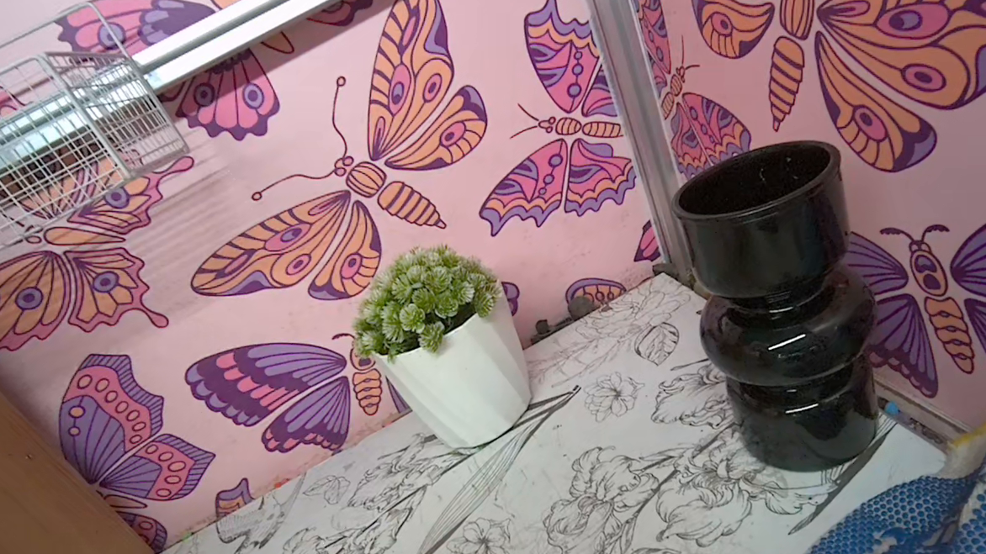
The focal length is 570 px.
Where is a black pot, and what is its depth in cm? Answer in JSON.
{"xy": [786, 322], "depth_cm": 33.7}
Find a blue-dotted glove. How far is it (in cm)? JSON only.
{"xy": [954, 550], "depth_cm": 25.3}
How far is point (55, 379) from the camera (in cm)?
57.7
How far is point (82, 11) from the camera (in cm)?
50.4
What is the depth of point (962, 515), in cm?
26.0
